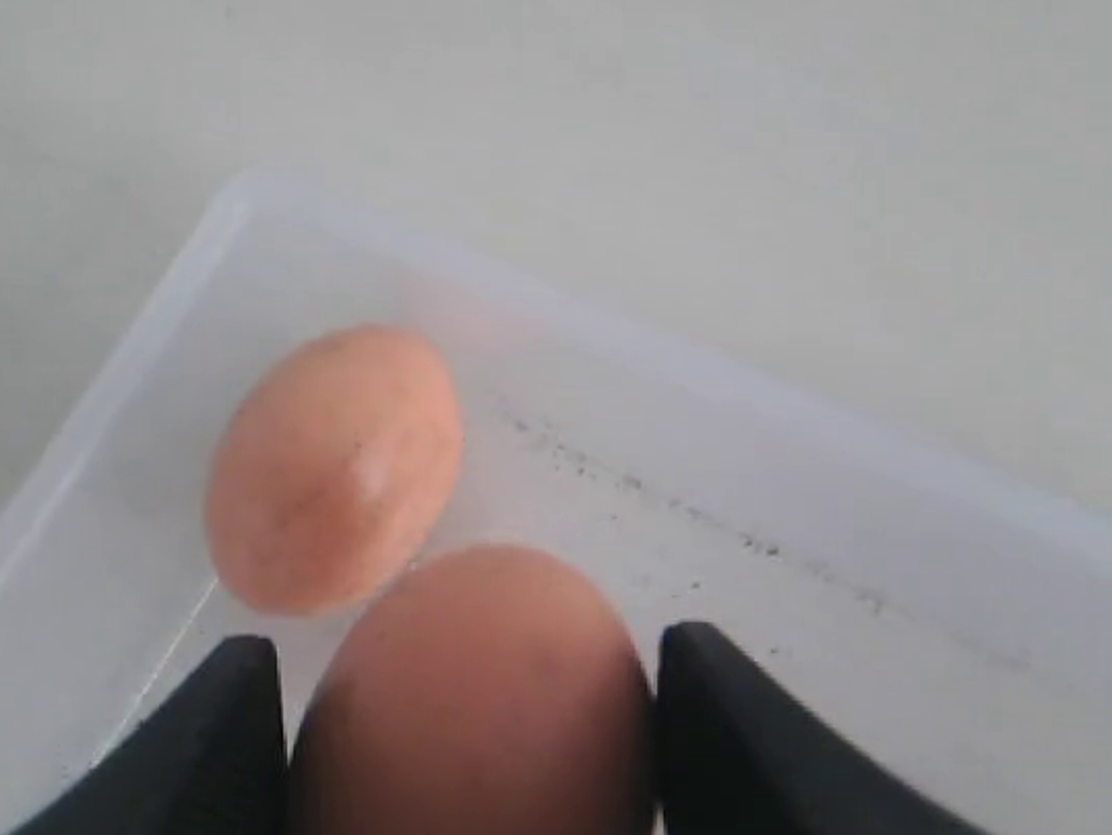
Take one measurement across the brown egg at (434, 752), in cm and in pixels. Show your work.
Physical size ≈ 3.9 cm
Opposite edges: (294, 752), (650, 752)
Size in pixels = 650 - 294 = 356 px
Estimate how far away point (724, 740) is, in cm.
9.4
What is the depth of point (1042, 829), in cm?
17.8
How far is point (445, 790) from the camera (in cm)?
10.0
